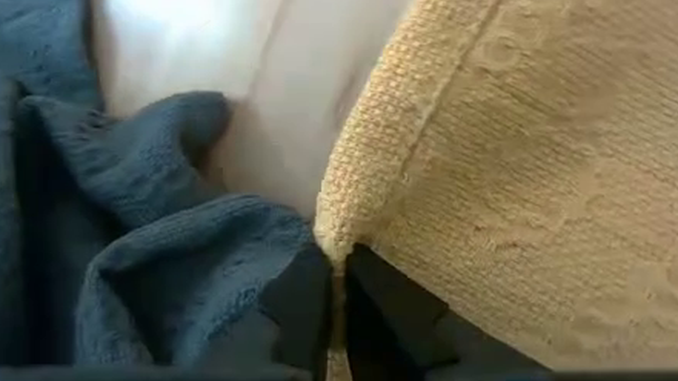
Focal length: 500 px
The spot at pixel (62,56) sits 19.0 cm from the camera.
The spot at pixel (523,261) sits 12.2 cm from the camera.
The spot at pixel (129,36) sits 18.8 cm from the camera.
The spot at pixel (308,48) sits 15.9 cm from the camera.
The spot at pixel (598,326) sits 12.1 cm from the camera.
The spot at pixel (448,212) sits 12.0 cm from the camera.
